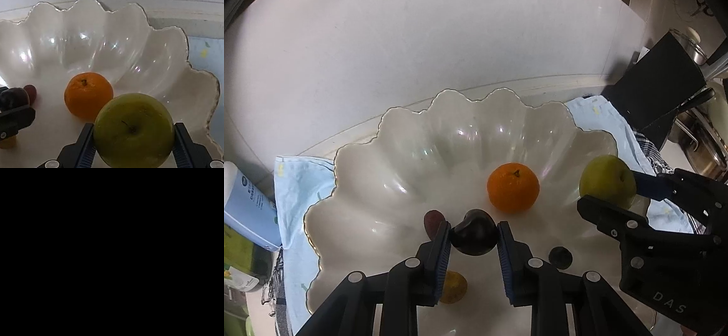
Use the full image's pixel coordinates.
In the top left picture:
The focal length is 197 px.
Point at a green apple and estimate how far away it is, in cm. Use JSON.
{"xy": [134, 137], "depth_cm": 9.5}
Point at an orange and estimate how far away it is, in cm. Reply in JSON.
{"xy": [88, 96], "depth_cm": 16.9}
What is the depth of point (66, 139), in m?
0.176
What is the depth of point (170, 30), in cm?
18.1
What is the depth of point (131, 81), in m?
0.202
